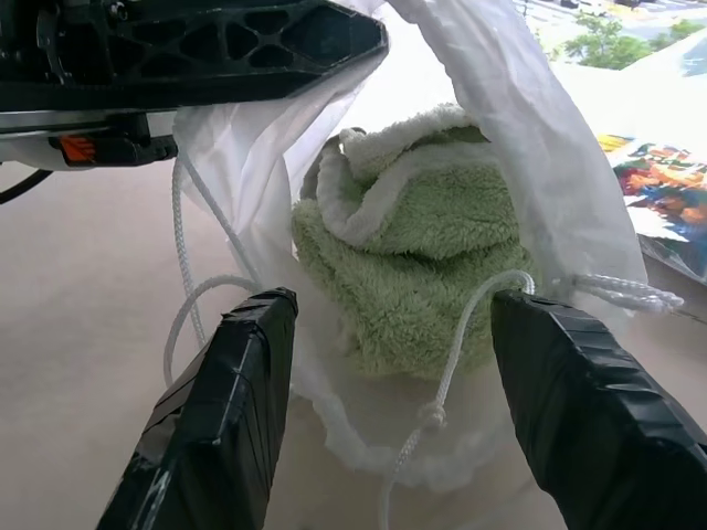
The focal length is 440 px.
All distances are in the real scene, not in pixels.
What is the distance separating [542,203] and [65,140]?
0.130 m

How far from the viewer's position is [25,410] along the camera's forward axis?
203 millimetres

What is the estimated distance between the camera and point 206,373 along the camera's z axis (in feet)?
0.206

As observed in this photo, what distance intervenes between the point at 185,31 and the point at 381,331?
0.102m

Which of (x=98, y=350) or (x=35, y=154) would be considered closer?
(x=35, y=154)

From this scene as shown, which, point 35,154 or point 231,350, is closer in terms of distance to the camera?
point 231,350

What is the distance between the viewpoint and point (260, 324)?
2.90 inches

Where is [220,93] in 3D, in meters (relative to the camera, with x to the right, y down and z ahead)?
(-0.031, -0.043, 0.106)

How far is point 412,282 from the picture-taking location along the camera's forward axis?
0.498 feet

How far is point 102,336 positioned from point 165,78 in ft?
0.592

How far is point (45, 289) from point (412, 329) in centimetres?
24.2

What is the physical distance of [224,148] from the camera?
0.118m

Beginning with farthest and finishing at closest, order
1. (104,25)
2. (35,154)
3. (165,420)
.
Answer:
(35,154)
(104,25)
(165,420)

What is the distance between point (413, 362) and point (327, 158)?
0.080 meters

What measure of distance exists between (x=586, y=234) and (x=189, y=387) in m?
0.090

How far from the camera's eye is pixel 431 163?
13.9 cm

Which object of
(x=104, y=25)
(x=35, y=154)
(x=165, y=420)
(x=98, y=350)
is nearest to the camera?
(x=165, y=420)

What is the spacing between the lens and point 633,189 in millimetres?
260

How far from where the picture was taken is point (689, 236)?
0.233 m

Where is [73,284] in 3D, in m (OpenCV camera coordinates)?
(-0.171, 0.009, 0.270)

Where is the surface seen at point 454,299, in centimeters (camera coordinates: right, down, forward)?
(3.7, 1.0, 15.0)

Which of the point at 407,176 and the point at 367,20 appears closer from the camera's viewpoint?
the point at 367,20

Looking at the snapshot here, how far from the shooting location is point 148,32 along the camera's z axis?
9.7cm
